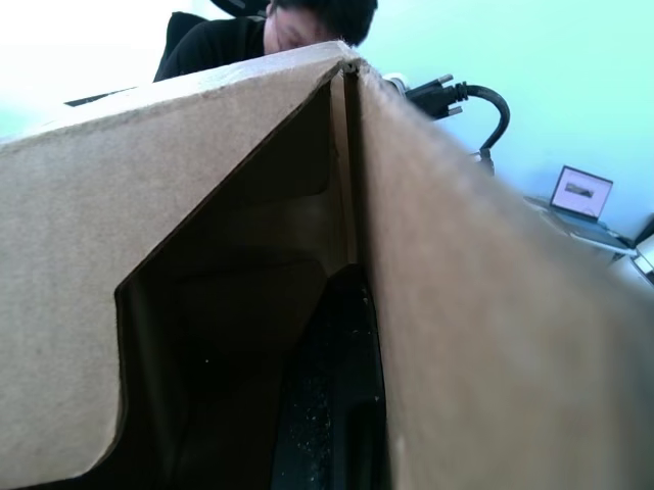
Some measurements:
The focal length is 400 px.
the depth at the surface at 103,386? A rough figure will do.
Maybe 2 in.

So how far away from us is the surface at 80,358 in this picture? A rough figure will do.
2 in from the camera.

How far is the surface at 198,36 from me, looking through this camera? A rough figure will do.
That's 35 in.

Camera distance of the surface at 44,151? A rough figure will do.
I'd estimate 2 in.

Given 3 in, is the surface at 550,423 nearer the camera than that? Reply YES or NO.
YES

